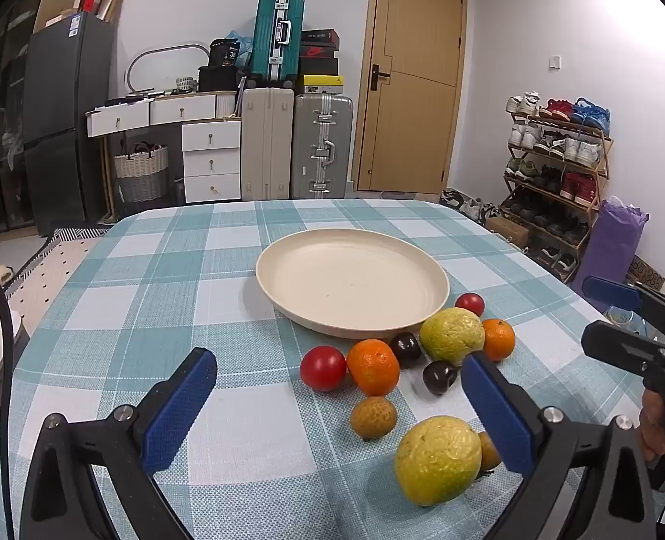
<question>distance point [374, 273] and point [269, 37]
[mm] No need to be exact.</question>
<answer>1628 mm.</answer>
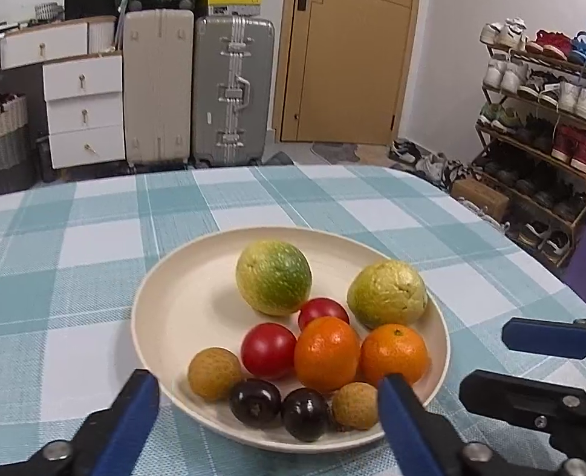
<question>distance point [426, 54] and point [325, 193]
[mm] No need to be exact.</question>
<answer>2284 mm.</answer>
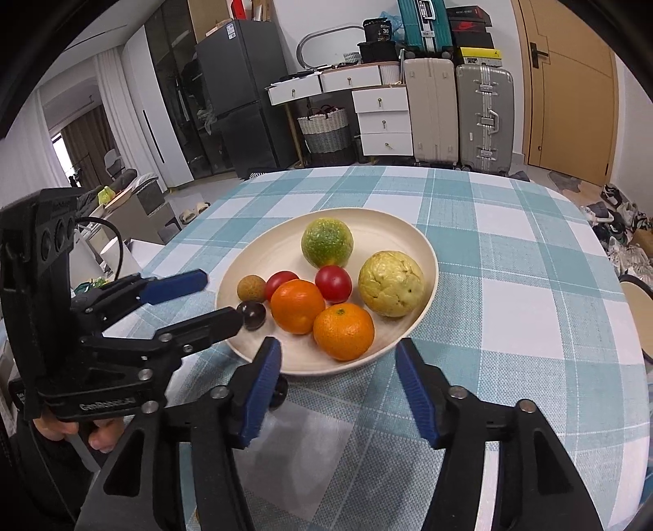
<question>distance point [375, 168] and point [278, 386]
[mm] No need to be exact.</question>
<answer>403 mm.</answer>
